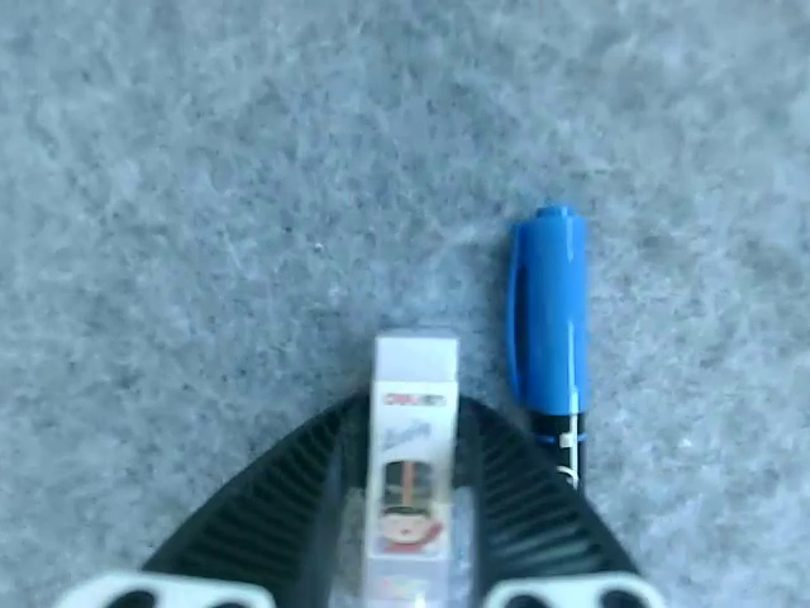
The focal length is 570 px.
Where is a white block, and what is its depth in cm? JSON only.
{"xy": [414, 431], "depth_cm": 10.6}
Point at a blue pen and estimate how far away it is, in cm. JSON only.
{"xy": [547, 304], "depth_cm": 11.1}
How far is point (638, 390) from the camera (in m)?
0.123
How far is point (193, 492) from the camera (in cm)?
12.1
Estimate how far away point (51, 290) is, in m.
0.117
